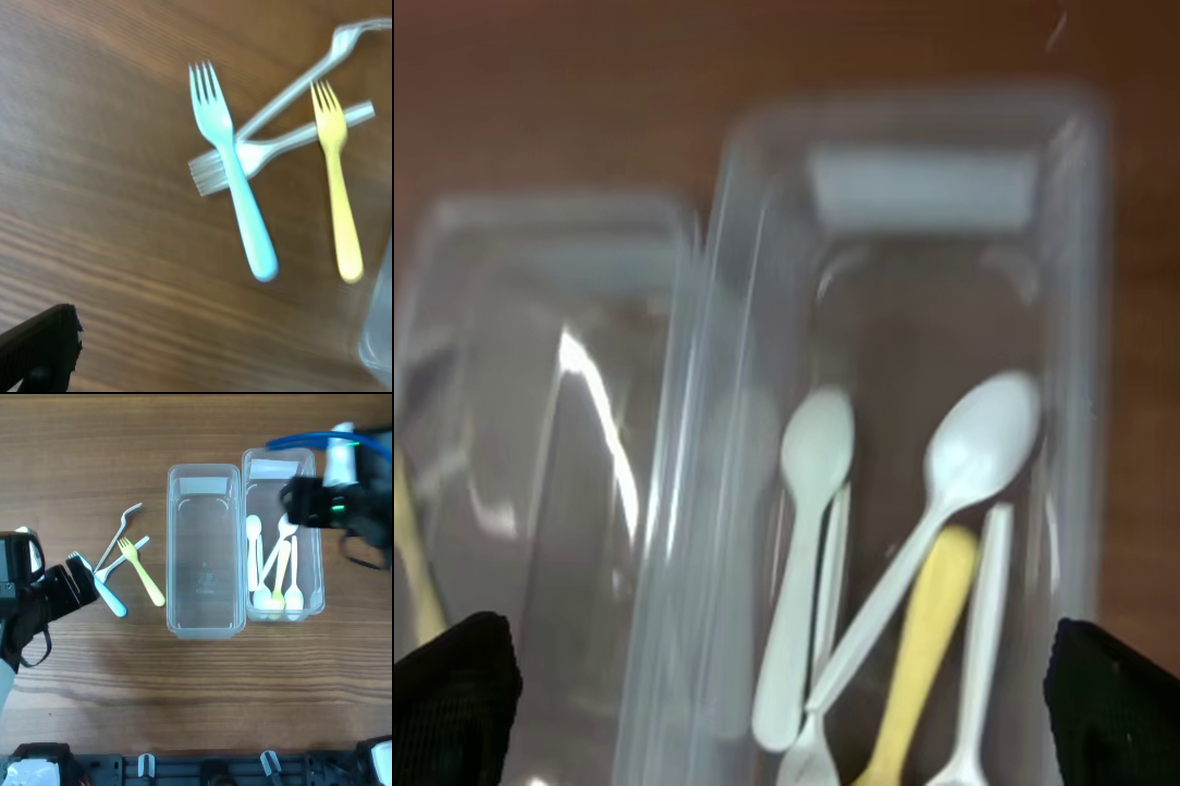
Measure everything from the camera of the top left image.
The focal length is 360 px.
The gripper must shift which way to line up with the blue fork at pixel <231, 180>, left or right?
Left, as far as I can tell.
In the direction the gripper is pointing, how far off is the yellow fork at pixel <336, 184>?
7.3 inches more.
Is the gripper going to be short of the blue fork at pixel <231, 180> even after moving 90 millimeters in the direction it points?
Yes
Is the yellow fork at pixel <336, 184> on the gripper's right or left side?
Right, judging by the image.
